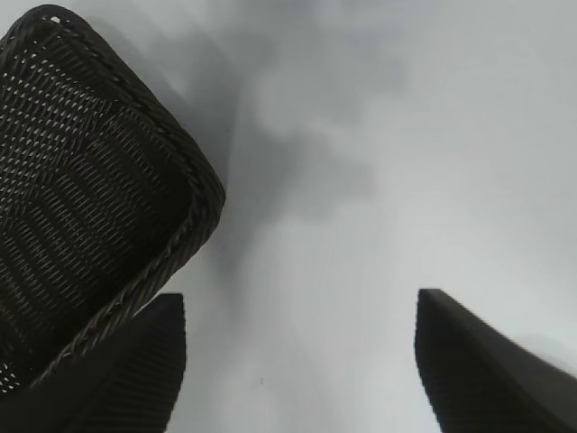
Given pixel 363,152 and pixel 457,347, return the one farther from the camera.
Pixel 363,152 is more distant.
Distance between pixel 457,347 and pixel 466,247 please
I'd say 8.8 inches.
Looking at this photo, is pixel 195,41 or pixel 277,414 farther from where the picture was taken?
It would be pixel 195,41.
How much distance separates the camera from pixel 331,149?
About 13.1 inches.
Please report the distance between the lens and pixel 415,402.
That's 11.8 inches.
